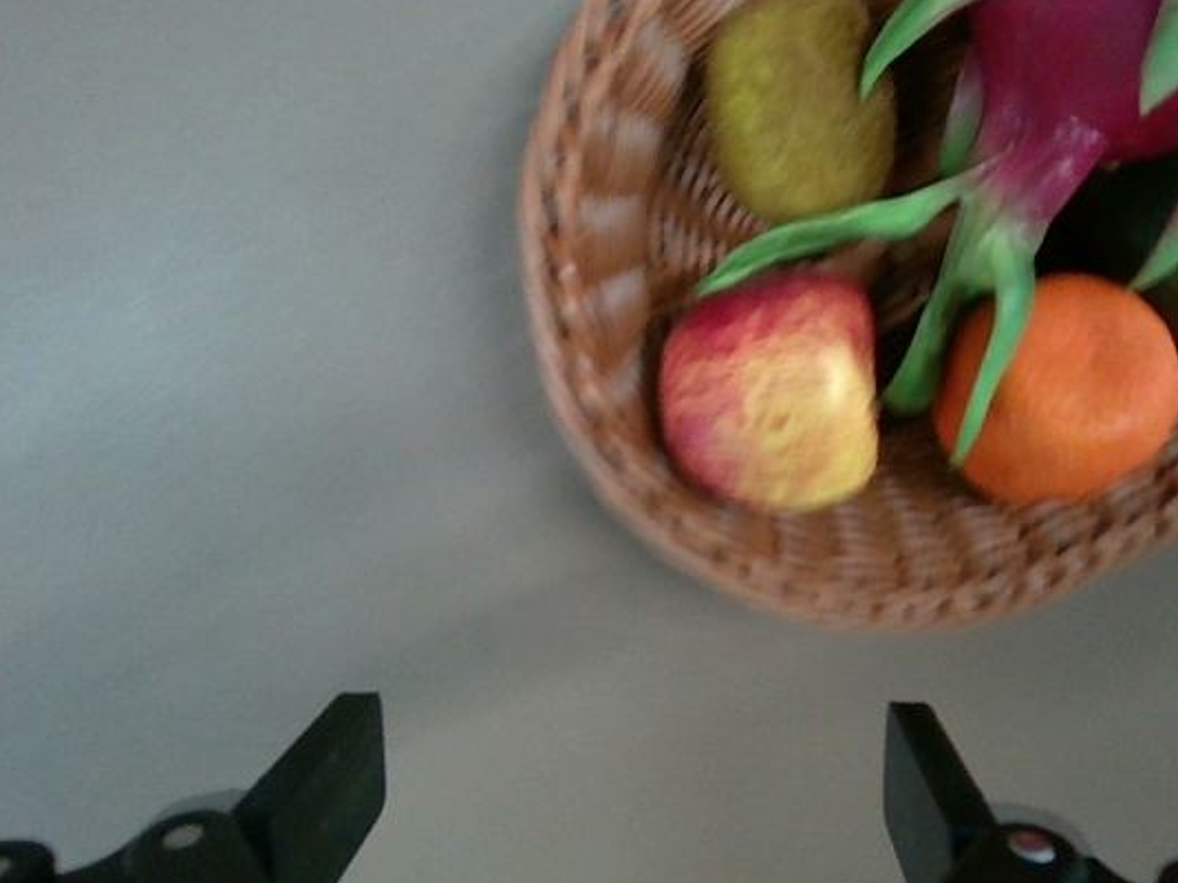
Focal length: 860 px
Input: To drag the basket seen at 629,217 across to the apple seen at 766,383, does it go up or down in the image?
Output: down
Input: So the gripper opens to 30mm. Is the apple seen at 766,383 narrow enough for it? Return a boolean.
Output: false
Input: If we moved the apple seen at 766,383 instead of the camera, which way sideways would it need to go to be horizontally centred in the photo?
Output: left
